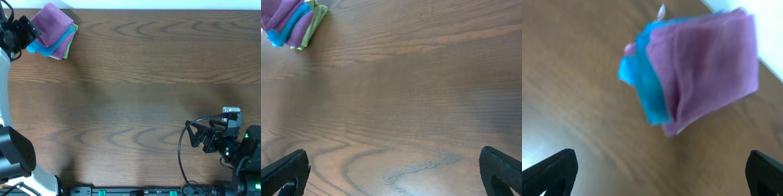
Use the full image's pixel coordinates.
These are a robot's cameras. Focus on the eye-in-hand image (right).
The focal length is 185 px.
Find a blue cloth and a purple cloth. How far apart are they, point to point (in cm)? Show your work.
Blue cloth: at (647, 90), depth ≈ 24.2 cm
Purple cloth: at (709, 59), depth ≈ 22.8 cm
Gap in the image plane ≈ 8.7 cm
Depth gap = 24.2 − 22.8 = 1.4 cm
Straight-line distance = √(gap in the image plane² + depth gap²) = √(8.7² + 1.4²) = 8.8 cm
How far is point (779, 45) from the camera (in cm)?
38.5
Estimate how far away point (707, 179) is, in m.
0.342
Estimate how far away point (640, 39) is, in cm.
23.0
